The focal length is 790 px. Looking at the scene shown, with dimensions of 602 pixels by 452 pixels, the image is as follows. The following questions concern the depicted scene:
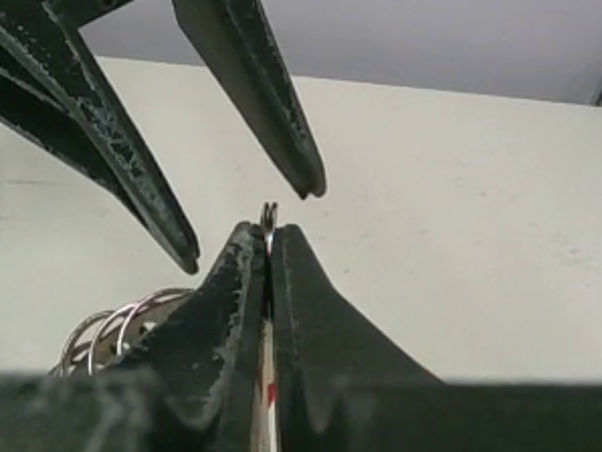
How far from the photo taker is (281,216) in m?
0.575

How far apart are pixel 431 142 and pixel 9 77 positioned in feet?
1.899

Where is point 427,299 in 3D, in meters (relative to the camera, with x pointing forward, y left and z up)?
(0.535, -0.084, -0.048)

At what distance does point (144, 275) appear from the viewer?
0.488 metres

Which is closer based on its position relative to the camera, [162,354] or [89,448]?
[89,448]

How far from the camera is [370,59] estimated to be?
0.846 meters

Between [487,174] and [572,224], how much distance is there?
0.084m

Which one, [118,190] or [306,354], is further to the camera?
[118,190]

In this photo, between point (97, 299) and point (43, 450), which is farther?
point (97, 299)

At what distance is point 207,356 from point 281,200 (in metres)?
0.504

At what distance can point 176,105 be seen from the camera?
0.668 m

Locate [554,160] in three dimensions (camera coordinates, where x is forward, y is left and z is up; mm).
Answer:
(753, -241, 63)

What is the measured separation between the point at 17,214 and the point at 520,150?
46.9 centimetres

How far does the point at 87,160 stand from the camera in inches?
6.88

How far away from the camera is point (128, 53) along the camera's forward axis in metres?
0.766

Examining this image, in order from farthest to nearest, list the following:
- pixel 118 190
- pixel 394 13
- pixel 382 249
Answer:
pixel 394 13 > pixel 382 249 > pixel 118 190

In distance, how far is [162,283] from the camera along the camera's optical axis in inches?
19.14

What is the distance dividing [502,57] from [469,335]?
0.469 meters

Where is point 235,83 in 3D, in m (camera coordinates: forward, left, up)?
(0.166, 0.014, 0.031)

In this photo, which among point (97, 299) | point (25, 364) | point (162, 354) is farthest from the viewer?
point (97, 299)

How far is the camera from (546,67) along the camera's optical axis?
0.911 meters

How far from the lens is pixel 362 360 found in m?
0.086

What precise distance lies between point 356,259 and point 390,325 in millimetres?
64
